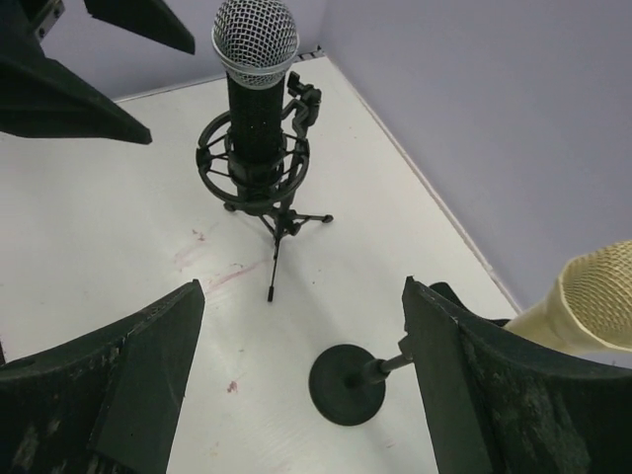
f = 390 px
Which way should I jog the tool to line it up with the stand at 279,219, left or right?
left
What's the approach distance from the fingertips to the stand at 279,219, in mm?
300
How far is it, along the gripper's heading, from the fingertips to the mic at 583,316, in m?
0.005
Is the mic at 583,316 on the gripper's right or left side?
right
